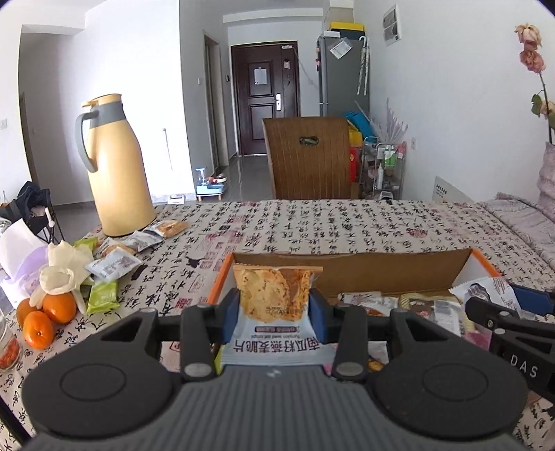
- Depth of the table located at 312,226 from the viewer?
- Roughly 50.4 centimetres.
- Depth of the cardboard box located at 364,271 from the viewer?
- Roughly 29.9 centimetres.
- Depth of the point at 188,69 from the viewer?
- Roughly 229.5 centimetres.
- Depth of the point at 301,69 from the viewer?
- Roughly 387.6 centimetres.
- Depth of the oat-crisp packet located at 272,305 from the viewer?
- Roughly 13.3 centimetres.
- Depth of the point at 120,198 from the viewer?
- Roughly 47.9 centimetres.
